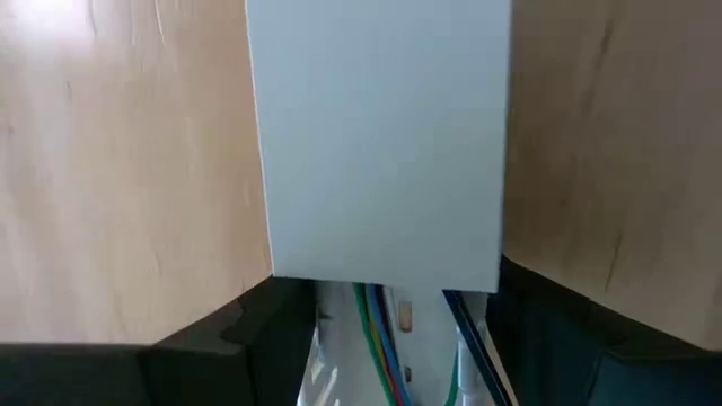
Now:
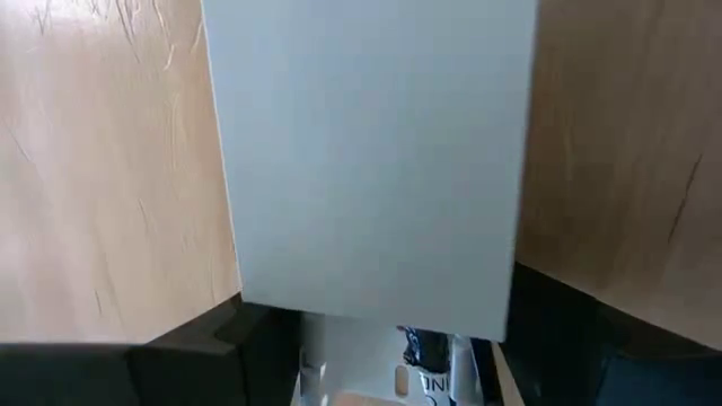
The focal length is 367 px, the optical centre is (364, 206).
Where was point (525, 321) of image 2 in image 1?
on the gripper
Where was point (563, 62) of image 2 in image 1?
[527, 134]
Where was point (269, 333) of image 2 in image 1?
on the gripper
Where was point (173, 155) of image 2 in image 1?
[194, 199]
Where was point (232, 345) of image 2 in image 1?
on the gripper
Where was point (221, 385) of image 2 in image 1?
on the gripper
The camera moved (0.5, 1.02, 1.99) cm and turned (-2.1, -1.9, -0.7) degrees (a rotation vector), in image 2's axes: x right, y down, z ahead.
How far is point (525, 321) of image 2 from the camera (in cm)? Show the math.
Match in image 1: it moves with the camera, so can't triangulate
Estimated depth ≈ 8.4 cm
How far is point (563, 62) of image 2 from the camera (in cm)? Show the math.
Match in image 1: (527, 134)
Lens distortion: small
Corrected for the turn = (527, 134) rotated by (2.1, 1.9, 0.7) degrees = (544, 121)
Parallax in y = 121 - 62 = 59 px
Pixels from centre = 121 - 206 = -85 px
Depth = (focal length × move down - pixels from centre × move ahead) / parallax = (367 × 1.02 - (-85) × 1.99) / 59 = (374.34 - (-169.15)) / 59 = 543.49 / 59 = 9.2 cm
